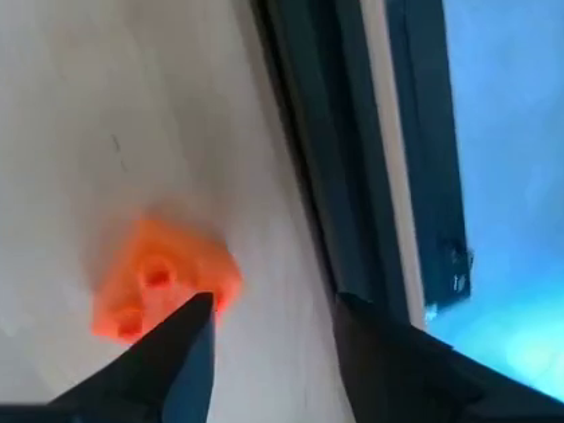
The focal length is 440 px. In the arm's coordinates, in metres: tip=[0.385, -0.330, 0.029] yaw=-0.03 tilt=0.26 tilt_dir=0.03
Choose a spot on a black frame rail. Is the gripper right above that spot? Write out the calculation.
Black frame rail: at (337, 148)
Going straight down, the gripper lands at: (230, 260)
Error right in the picture ≈ 0.029 m
Error up in the picture ≈ 0.037 m
Picture right, in the arm's axes = (cos(yaw), sin(yaw)) = (cos(-0.03), sin(-0.03)) = (1.000, -0.030)
Picture up, in the arm's axes = (-sin(yaw), cos(yaw)) = (0.030, 1.000)
Move = error right × picture right + error up × picture up = 0.029 × (1.000, -0.030) + 0.037 × (0.030, 1.000) = (0.030, 0.036) m
New position = tip + move = (0.385, -0.330) + (0.030, 0.036) = (0.415, -0.294) m
Length of the move = √(0.030² + 0.036²) = 0.047 m
Lined up (within 0.02 m)? 0.047 ≥ 0.02, so no
